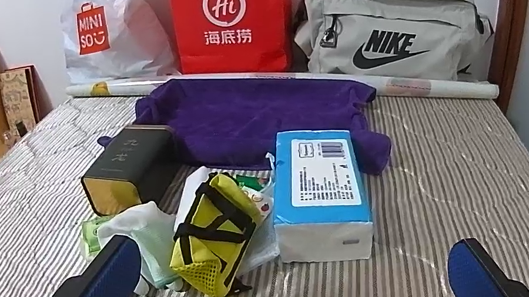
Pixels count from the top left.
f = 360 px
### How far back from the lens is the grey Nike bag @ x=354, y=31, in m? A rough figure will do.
I'd say 0.64 meters.

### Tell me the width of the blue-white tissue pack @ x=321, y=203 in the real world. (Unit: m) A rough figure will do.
Something like 0.09 meters.

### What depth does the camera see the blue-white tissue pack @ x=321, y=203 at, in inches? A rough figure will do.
13 inches, roughly.

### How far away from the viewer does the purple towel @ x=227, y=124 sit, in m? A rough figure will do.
Its depth is about 0.57 meters.

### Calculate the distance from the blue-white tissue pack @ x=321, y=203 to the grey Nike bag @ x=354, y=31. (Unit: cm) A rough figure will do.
Roughly 41 centimeters.

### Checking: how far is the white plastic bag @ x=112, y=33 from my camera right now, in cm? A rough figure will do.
It's about 62 centimeters away.

